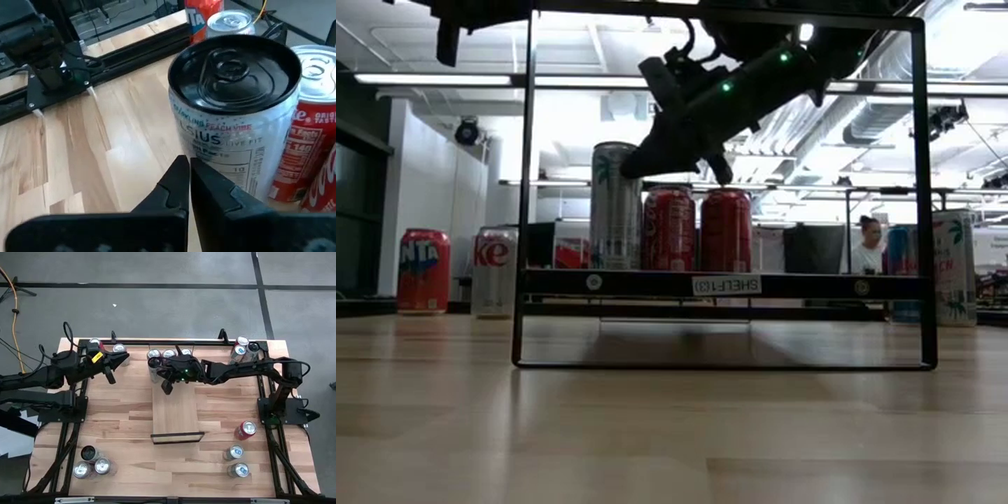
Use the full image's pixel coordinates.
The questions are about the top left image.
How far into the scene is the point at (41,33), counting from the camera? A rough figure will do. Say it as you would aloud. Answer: Thirty-five centimetres.
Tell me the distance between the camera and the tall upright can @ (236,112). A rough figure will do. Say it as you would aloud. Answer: Nine centimetres.
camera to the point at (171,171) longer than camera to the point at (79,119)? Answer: Nope.
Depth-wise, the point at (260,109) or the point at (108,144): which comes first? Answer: The point at (260,109).
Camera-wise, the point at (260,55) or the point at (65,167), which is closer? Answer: The point at (260,55).
